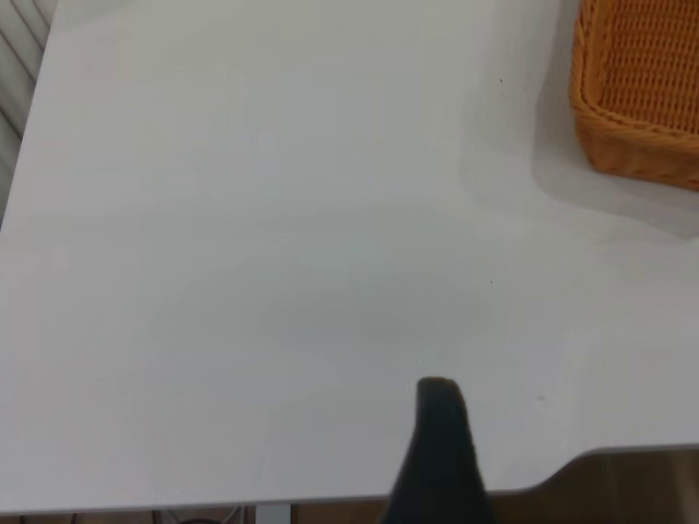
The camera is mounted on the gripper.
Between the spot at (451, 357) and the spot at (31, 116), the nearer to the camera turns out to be the spot at (451, 357).
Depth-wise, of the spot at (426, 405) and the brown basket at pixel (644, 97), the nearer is the spot at (426, 405).
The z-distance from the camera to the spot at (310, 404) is 0.483 m.
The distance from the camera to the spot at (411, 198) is 0.557 m.
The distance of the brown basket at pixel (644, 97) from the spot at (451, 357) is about 0.286 m.
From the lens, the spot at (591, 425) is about 0.471 m away.
